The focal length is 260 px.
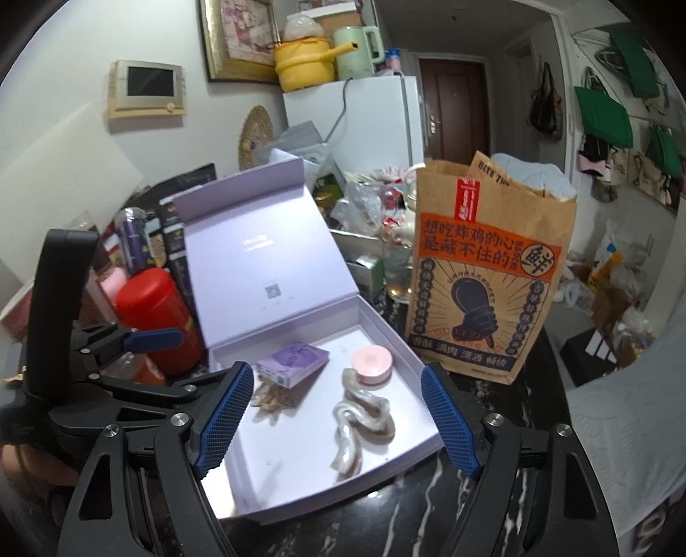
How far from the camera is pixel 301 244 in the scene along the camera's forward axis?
1.267 ft

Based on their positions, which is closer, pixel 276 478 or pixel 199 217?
pixel 276 478

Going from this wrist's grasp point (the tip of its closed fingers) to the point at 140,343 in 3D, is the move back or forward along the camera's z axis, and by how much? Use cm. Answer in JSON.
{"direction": "forward", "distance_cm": 4.2}

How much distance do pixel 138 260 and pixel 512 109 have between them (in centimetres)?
329.7

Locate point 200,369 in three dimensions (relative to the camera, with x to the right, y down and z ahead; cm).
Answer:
(-21.8, 12.1, 36.6)

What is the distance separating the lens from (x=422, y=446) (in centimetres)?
19.8

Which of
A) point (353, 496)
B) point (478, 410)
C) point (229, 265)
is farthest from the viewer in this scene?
point (229, 265)

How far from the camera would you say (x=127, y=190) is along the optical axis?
0.38 metres

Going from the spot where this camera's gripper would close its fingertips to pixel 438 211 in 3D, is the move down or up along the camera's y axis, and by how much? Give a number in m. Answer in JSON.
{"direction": "up", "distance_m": 0.108}

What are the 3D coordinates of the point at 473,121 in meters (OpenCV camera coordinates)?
(1.838, -2.328, 2.673)

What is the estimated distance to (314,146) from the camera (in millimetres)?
524

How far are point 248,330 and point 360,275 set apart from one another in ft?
0.62

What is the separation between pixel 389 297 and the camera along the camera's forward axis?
0.45 meters

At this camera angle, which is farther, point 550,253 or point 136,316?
point 136,316

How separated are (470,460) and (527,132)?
2.86m

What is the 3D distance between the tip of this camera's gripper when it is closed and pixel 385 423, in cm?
13.7

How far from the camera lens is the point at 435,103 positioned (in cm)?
270.1

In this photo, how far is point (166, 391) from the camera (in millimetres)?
113

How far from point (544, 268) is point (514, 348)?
0.328 feet

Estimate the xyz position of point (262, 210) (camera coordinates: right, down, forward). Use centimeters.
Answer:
(-12.2, -13.4, 40.3)

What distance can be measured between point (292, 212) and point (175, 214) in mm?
212

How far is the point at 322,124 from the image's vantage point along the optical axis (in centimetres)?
84.0

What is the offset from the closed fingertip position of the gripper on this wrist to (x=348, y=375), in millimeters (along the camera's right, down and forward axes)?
(11, 57, 159)

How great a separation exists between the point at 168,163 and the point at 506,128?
331.4 cm

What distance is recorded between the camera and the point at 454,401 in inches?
3.46

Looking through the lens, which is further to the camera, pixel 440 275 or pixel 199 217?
pixel 199 217

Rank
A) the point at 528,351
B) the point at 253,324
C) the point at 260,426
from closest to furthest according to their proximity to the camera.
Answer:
the point at 528,351 → the point at 260,426 → the point at 253,324
